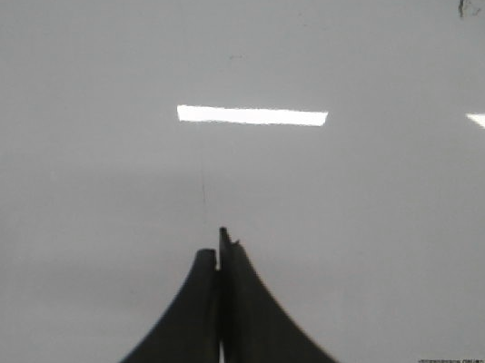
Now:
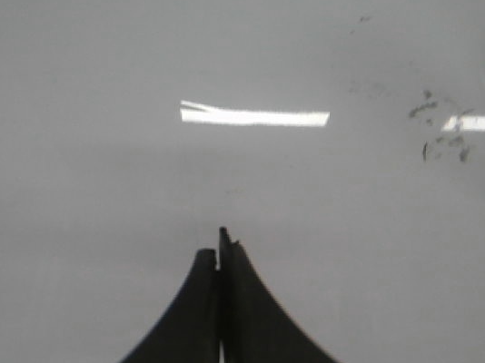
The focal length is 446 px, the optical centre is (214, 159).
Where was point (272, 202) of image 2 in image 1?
[283, 67]
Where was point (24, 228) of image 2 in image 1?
out of view
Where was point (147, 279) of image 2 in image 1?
[137, 157]
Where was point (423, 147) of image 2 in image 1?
[460, 1]
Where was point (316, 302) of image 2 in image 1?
[336, 185]
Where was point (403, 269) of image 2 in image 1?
[438, 145]
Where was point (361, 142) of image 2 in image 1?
out of view
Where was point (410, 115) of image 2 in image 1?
out of view
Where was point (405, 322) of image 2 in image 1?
[441, 208]
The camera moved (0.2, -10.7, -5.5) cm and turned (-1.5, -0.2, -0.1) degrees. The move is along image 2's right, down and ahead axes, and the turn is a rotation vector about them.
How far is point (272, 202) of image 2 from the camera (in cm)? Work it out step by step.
Same point in image 1: (283, 67)
Lens distortion: small
Without the rotation = (283, 67) rotated by (1.5, 0.2, 0.1) degrees = (285, 55)
Disparity in y = 55 - 202 = -147 px
Pixels from centre = 55 - 159 = -104 px
Depth = (focal length × move down - pixels from centre × move ahead) / disparity = (446 × (-10.7) - (-104) × (-5.5)) / (-147) = (-4772.2 - 572) / (-147) = -5344.2 / (-147) = 36.4 cm
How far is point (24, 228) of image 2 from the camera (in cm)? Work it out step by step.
Same point in image 1: out of view, so can't triangulate
Estimated depth ≈ 36.4 cm
